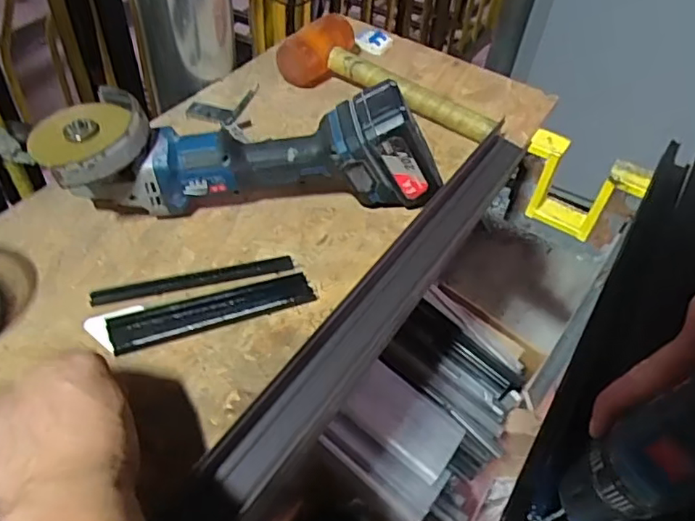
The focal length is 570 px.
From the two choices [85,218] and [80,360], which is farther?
[85,218]

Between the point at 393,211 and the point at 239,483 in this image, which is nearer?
the point at 239,483

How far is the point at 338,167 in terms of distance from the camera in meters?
0.543

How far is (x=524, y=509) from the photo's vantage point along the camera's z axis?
41.2cm

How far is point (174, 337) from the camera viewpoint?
47.9cm

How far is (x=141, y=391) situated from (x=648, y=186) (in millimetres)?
598

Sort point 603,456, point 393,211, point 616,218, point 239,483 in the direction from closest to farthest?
point 603,456 → point 239,483 → point 393,211 → point 616,218

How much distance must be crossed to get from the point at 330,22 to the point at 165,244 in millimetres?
383

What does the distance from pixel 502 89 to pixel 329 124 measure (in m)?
0.329

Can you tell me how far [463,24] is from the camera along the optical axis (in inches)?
99.63

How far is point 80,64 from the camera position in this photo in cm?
83.3

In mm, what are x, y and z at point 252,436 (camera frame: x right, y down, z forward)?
(-69, 128, 417)

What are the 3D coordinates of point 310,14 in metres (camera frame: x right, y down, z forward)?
(-0.074, -0.486, 1.131)

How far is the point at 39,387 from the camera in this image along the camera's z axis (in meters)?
0.330

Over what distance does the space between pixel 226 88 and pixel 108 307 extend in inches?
14.01

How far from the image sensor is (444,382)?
0.935 m

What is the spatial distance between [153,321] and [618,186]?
0.547 metres

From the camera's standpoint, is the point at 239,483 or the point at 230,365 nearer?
the point at 239,483

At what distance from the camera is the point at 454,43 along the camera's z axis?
2434 millimetres

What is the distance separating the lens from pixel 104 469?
0.291m

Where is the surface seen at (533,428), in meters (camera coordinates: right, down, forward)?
(0.336, 0.303, 1.035)

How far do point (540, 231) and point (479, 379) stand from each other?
0.943 ft

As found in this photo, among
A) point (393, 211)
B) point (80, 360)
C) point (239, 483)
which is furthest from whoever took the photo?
point (393, 211)
